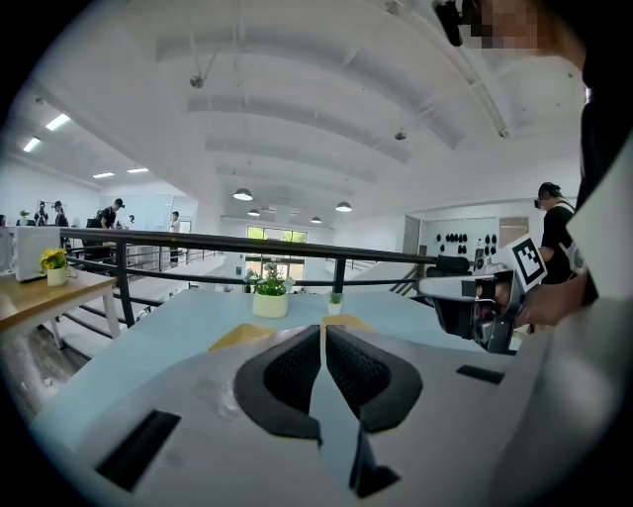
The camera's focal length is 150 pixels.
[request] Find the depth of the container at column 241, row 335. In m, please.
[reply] ~0.33 m
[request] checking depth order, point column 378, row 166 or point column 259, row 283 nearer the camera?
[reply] point column 259, row 283
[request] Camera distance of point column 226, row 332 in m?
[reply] ~0.35 m
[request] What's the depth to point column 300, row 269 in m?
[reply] ~7.55 m
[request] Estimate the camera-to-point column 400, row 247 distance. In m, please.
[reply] ~4.25 m
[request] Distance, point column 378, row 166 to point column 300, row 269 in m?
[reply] ~5.68 m
